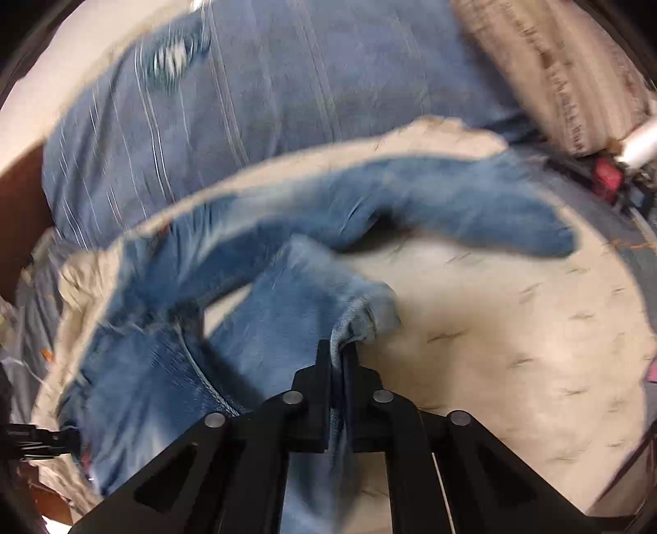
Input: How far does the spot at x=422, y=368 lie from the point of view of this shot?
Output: 121 mm
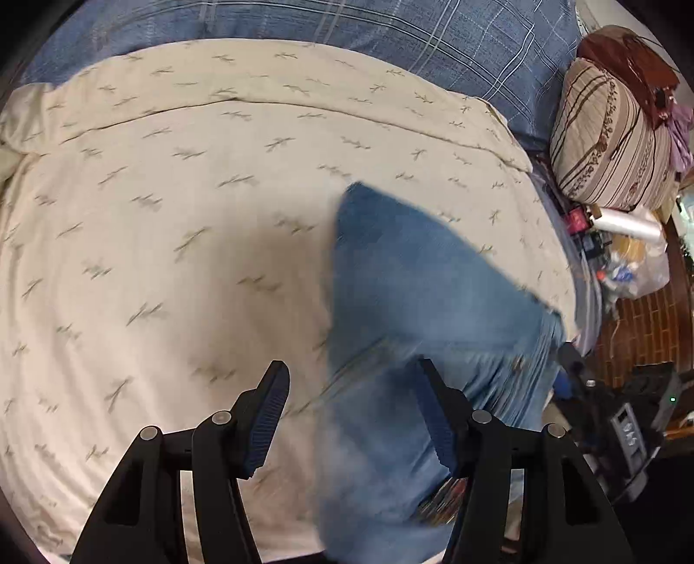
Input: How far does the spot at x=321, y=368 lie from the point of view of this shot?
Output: 162 mm
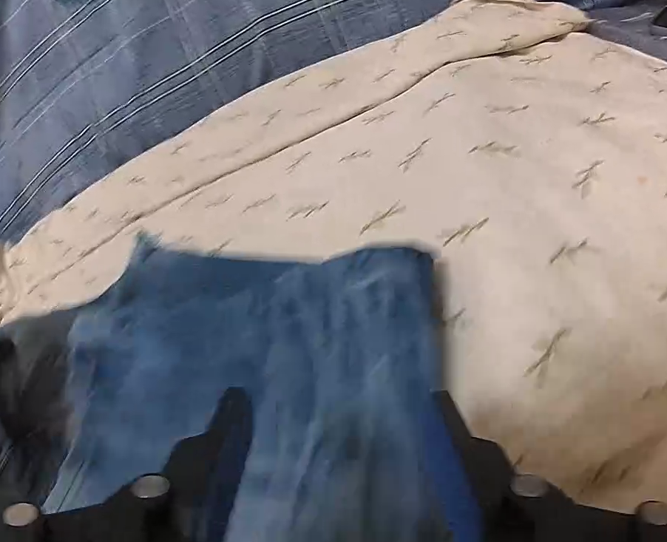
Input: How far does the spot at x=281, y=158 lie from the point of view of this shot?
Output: 344 mm
